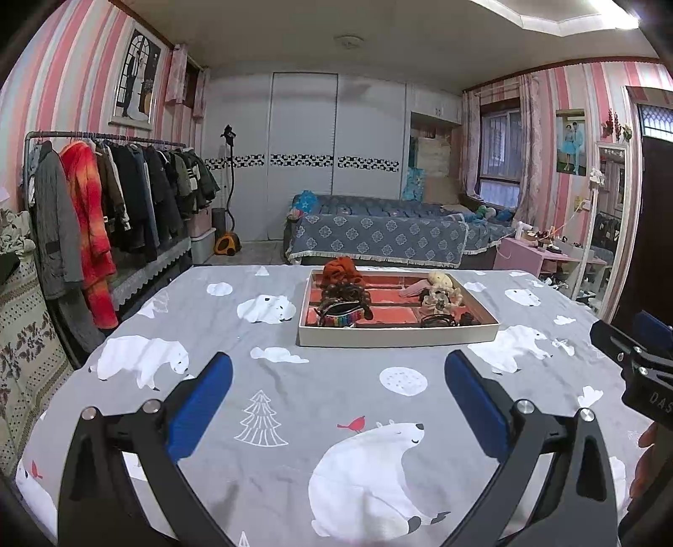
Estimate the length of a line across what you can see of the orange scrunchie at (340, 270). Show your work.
Actual size ~ 7.3 cm
Edges: (323, 271), (357, 270)
Size in the image = sqrt((357 - 323)**2 + (271 - 270)**2) = 34 px
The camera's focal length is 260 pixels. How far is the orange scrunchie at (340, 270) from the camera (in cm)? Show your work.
Depth = focal length * actual size / size in the image = 260 * 7.3 / 34 = 55.8 cm
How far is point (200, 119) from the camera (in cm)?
283.4
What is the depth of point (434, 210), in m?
3.319
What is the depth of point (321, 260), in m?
1.785
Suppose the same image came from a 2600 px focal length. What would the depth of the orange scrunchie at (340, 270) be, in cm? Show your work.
Depth = focal length * actual size / size in the image = 2600 * 7.3 / 34 = 558.2 cm
